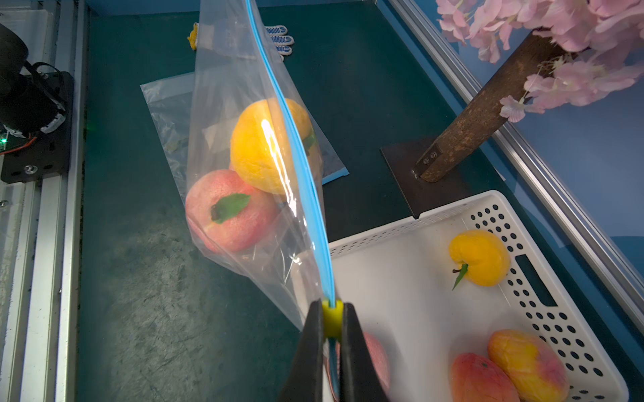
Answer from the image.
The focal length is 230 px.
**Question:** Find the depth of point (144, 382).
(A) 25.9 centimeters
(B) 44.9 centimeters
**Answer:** A

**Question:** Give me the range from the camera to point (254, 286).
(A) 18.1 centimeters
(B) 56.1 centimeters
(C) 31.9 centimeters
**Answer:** C

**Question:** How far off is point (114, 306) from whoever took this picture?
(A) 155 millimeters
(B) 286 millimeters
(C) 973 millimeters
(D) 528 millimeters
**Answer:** B

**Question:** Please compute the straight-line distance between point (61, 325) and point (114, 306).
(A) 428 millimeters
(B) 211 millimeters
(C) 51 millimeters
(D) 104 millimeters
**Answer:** C

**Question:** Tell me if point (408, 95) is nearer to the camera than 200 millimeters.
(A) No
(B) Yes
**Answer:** A

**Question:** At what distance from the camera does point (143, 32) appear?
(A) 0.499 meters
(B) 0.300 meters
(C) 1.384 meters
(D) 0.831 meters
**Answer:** A

